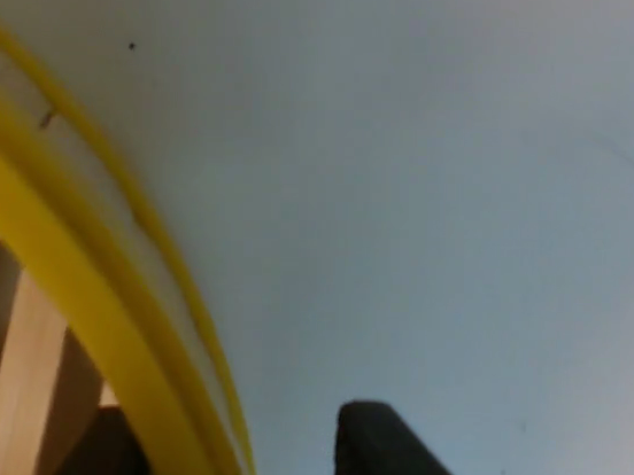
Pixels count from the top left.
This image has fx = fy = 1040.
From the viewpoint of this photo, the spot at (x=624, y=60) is 162 millimeters away.
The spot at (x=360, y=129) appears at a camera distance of 157 millimeters.
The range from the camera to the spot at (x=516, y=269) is 167 millimeters.
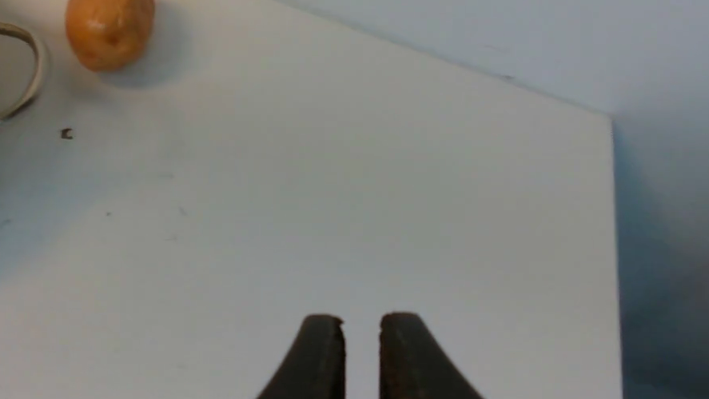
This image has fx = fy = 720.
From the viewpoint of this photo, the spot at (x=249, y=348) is 478 millimeters away.
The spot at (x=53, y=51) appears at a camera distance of 551 millimeters.
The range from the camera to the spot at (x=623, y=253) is 886 millimeters.
